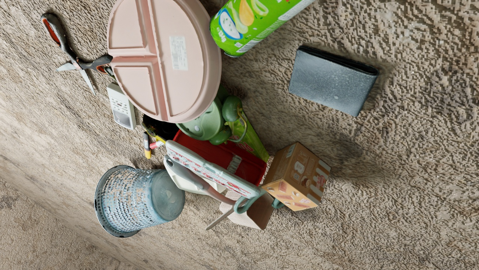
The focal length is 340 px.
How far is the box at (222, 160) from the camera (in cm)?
68.0
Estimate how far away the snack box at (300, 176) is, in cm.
69.1
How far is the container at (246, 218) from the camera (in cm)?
90.9
